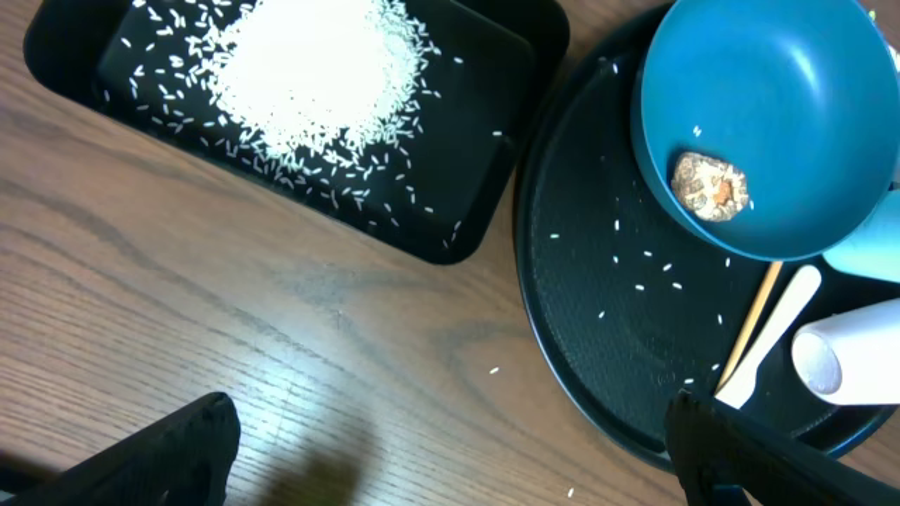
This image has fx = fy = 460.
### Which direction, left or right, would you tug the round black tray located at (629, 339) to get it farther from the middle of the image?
Right

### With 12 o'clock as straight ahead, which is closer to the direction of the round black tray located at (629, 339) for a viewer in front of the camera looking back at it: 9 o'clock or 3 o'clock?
9 o'clock

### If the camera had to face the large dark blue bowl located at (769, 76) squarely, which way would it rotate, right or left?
Right

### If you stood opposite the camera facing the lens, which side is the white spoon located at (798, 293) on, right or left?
Left

